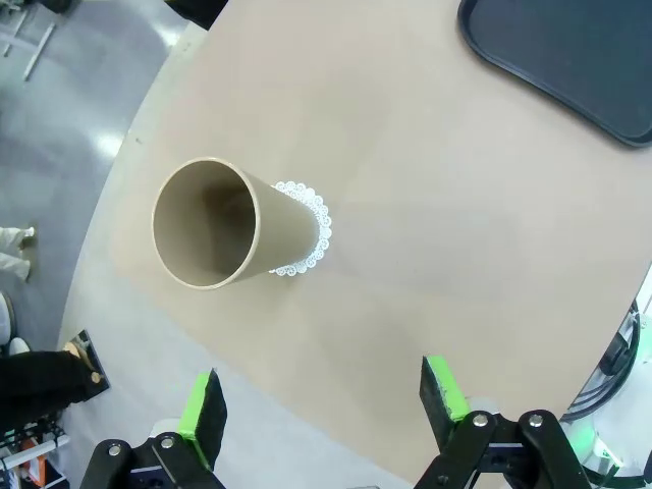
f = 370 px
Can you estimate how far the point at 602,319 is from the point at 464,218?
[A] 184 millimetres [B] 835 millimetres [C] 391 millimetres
A

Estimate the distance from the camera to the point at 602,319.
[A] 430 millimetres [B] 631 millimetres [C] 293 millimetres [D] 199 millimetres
C

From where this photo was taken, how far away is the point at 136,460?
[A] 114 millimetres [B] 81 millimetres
B

